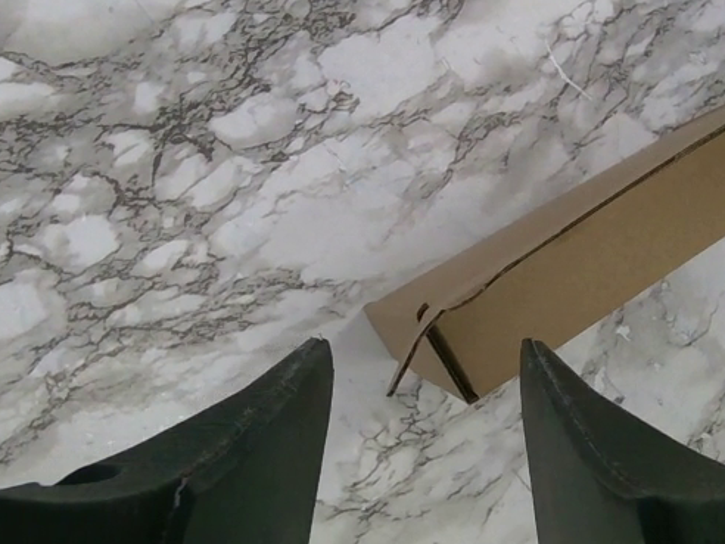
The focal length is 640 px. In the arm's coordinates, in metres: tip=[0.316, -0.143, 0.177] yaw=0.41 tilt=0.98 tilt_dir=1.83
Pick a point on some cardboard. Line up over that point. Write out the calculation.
Cardboard: at (560, 269)
Going straight down, the gripper lands at: (359, 342)
Error right in the picture ≈ 0.045 m
Error up in the picture ≈ 0.023 m
Picture right, in the arm's axes = (cos(yaw), sin(yaw)) = (cos(0.41), sin(0.41)) = (0.917, 0.399)
Picture up, in the arm's axes = (-sin(yaw), cos(yaw)) = (-0.399, 0.917)
Move = error right × picture right + error up × picture up = 0.045 × (0.917, 0.399) + 0.023 × (-0.399, 0.917) = (0.032, 0.039) m
Goal = tip + move = (0.316, -0.143) + (0.032, 0.039) = (0.348, -0.104) m
Length of the move = √(0.032² + 0.039²) = 0.050 m
Already lined up (within 0.02 m)? 0.050 ≥ 0.02, so no
